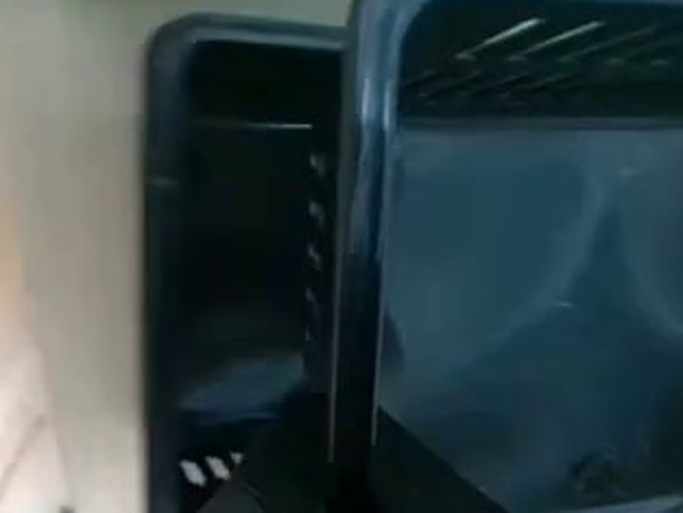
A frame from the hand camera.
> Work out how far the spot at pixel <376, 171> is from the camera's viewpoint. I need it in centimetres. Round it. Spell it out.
eight centimetres
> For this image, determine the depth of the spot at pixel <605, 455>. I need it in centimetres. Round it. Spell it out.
nineteen centimetres
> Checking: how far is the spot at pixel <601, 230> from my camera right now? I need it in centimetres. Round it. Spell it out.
nineteen centimetres
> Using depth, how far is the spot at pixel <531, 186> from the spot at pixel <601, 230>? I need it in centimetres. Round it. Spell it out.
two centimetres
